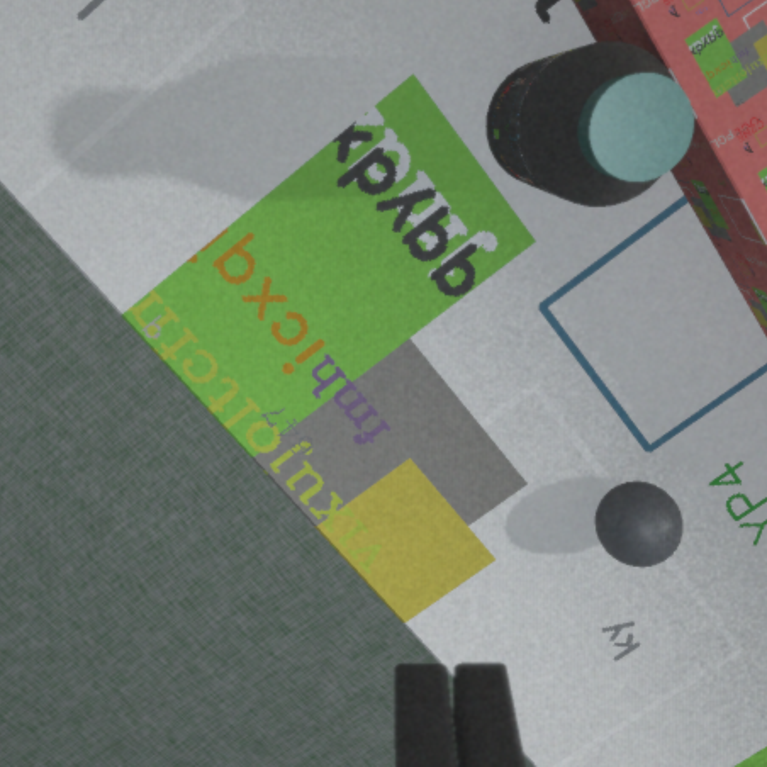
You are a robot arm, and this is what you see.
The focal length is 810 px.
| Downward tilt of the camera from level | 71 deg |
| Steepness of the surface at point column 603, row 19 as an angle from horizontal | 90 deg |
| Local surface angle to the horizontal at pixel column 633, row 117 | 0 deg |
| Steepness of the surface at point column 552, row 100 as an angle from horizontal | 61 deg |
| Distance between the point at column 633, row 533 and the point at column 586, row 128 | 202 millimetres |
